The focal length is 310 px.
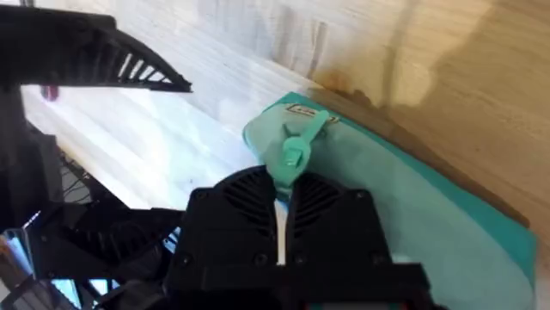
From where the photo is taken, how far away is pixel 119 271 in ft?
0.743

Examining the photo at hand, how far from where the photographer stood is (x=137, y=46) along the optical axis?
0.182 metres

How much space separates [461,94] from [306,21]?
12.4 centimetres

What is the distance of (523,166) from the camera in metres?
0.202

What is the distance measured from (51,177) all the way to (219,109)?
161 millimetres

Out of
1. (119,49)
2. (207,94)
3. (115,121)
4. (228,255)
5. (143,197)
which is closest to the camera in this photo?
(228,255)

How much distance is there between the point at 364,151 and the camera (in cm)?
20.5

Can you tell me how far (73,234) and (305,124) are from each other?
0.572 ft

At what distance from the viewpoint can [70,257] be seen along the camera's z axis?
214 millimetres

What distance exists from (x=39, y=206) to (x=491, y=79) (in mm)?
308

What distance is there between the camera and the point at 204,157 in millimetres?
380

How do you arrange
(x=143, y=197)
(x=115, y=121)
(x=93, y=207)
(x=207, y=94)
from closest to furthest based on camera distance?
(x=93, y=207) → (x=207, y=94) → (x=115, y=121) → (x=143, y=197)

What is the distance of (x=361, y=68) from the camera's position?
23.6cm

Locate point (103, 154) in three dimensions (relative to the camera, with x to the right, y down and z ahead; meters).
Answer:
(-0.291, 0.007, 0.521)

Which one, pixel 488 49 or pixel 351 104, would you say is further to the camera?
pixel 351 104

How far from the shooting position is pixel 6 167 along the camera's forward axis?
18.7 centimetres

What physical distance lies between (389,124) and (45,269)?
0.266 m

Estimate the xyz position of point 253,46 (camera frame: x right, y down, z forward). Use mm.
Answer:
(-23, -93, 281)

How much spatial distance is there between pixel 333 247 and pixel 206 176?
29.5cm

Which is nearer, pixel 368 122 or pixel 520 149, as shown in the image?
pixel 520 149

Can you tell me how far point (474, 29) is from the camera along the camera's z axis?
0.189m

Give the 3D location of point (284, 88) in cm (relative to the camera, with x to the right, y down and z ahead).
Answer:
(0.5, -5.5, 27.9)

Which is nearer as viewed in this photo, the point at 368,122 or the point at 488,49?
the point at 488,49
